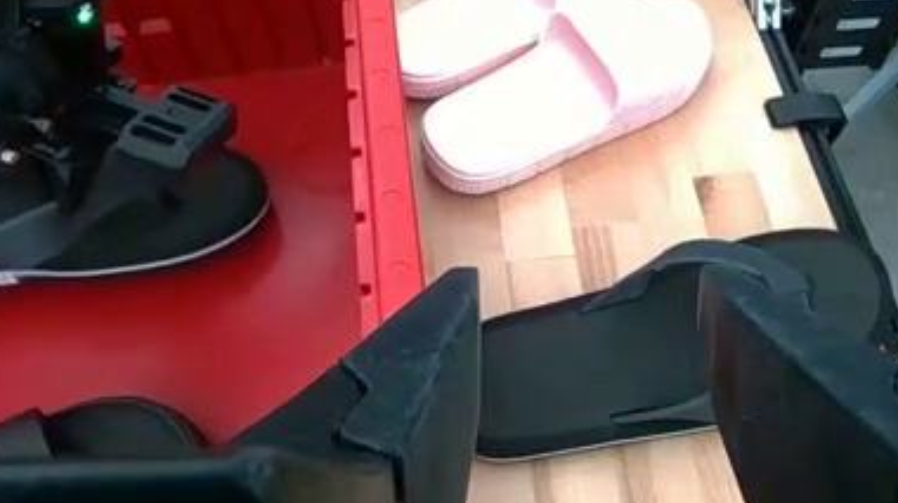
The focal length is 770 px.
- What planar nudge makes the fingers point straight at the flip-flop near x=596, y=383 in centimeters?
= right 3.2, then down 22.1
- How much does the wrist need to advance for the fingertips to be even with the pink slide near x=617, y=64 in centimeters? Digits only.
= 43.4
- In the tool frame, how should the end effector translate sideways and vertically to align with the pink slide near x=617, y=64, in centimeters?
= right 5.6, then down 6.7
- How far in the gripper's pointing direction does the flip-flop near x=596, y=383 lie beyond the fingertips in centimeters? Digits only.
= 27.9
